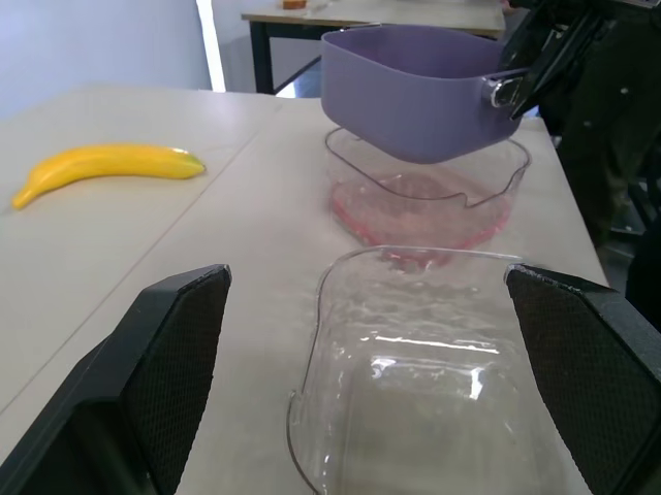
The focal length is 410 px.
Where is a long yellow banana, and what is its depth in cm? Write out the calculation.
Pixel: (104, 163)
Edge pixels: (24, 183), (189, 152)
Apparent size = sqrt((189 - 24)^2 + (183 - 152)^2) = 168 px
Real size ≈ 16.9 cm
Depth = focal length * real size / apparent size = 410 * 16.9 / 168 = 41.2 cm
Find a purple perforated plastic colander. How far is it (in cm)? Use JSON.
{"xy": [412, 97], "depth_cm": 26.3}
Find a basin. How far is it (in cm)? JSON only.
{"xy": [412, 201], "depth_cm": 29.8}
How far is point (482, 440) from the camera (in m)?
0.23
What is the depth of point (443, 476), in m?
0.21
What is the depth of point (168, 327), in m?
0.07
